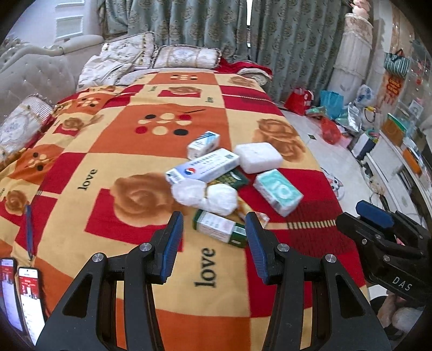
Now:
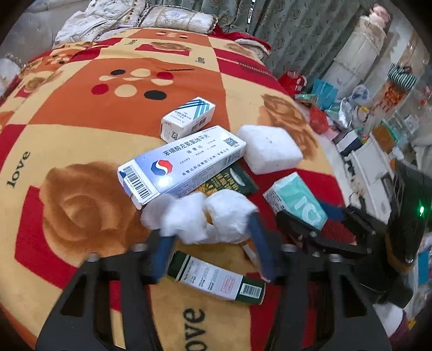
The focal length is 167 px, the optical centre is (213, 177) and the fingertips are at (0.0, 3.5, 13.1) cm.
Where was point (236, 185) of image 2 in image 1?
[235, 179]
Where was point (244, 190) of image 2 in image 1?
[240, 182]
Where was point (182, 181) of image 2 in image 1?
[200, 176]
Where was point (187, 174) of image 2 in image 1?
[203, 173]
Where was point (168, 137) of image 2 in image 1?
[192, 156]
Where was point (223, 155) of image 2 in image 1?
[224, 163]
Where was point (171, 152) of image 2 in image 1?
[194, 164]
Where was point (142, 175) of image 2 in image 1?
[179, 174]
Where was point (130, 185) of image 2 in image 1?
[173, 179]
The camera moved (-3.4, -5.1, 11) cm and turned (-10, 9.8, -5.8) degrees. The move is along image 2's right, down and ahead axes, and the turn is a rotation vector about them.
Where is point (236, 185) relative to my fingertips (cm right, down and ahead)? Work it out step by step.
In image 1: (235, 179)
Lens distortion: small
Corrected for the turn = (235, 179) rotated by (10, -9.8, 5.8) degrees = (208, 150)
Disparity in y = 150 - 185 = -35 px
Pixels from centre = 150 - 177 = -27 px
Depth = (focal length × move down - pixels from centre × move ahead) / disparity = (167 × (-5.1) - (-27) × 11) / (-35) = (-851.7 - (-297)) / (-35) = -554.7 / (-35) = 15.8 cm
Right of the camera = (x - centre x) × depth / focal length = (236 - 213) × 15.8 / 167 = 2.2 cm
Down from the camera = (y - centre y) × depth / focal length = (185 - 177) × 15.8 / 167 = 0.8 cm
Offset = (right, down, depth) - fingertips = (2.2, 0.8, 15.8) - (0.0, 3.5, 13.1) = (2.2, -2.7, 2.7) cm
Would the fingertips close on that exact spot? no
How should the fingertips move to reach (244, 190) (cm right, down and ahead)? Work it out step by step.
In image 1: (240, 182)
Lens distortion: small
Corrected for the turn = (240, 182) rotated by (10, -9.8, 5.8) degrees = (212, 154)
Disparity in y = 154 - 190 = -36 px
Pixels from centre = 154 - 177 = -23 px
Depth = (focal length × move down - pixels from centre × move ahead) / disparity = (167 × (-5.1) - (-23) × 11) / (-36) = (-851.7 - (-253)) / (-36) = -598.7 / (-36) = 16.6 cm
Right of the camera = (x - centre x) × depth / focal length = (244 - 213) × 16.6 / 167 = 3.1 cm
Down from the camera = (y - centre y) × depth / focal length = (190 - 177) × 16.6 / 167 = 1.3 cm
Offset = (right, down, depth) - fingertips = (3.1, 1.3, 16.6) - (0.0, 3.5, 13.1) = (3.1, -2.2, 3.5) cm
Would the fingertips close on that exact spot? no
